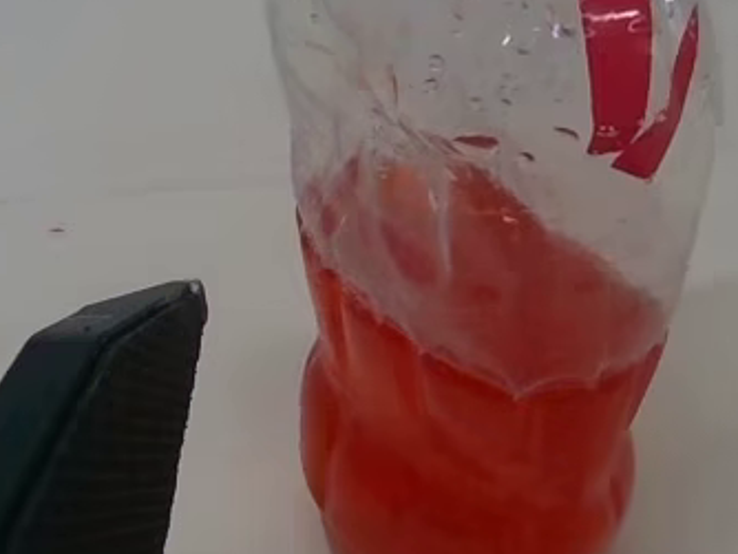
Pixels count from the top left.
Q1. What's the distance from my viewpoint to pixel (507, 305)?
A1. It's roughly 0.111 m from the lens.

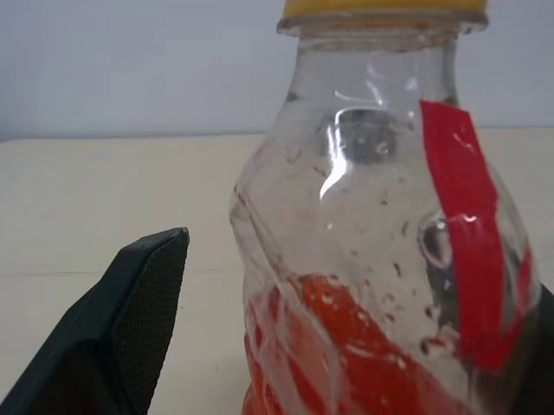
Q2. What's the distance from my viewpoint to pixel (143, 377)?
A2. It's roughly 0.068 m from the lens.

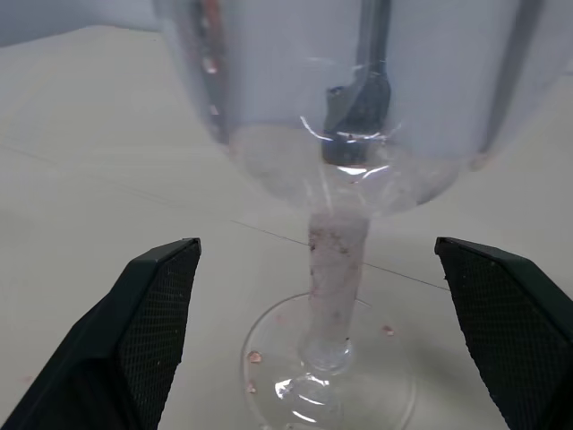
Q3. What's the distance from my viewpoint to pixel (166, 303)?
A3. It's roughly 0.075 m from the lens.

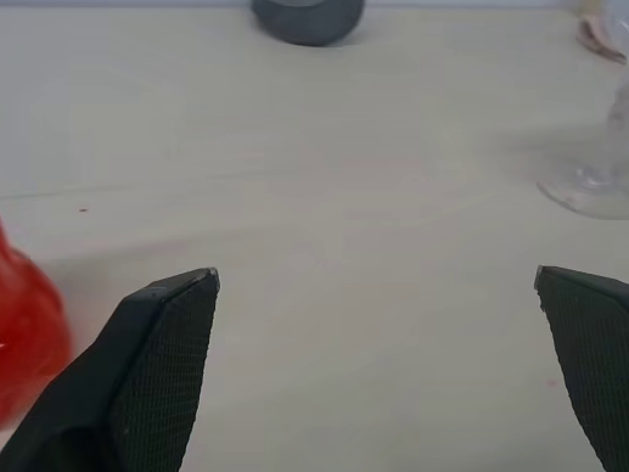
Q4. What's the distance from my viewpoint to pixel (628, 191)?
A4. It's roughly 0.309 m from the lens.

